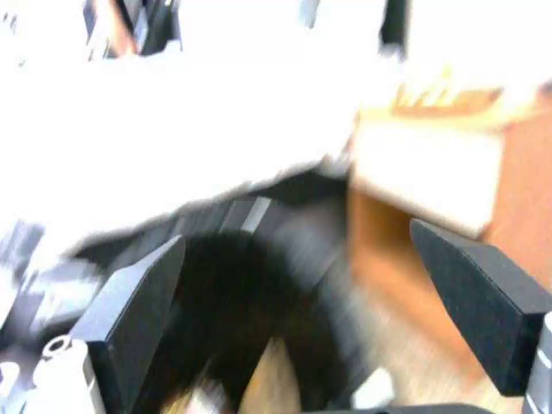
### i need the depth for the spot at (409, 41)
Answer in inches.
38.4 in

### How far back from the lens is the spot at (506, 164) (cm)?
51.0 cm

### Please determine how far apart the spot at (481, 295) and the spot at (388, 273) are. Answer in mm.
818 mm

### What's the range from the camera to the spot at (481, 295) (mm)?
86 mm

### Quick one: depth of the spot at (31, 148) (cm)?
53.5 cm

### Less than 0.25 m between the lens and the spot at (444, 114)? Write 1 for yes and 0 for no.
0

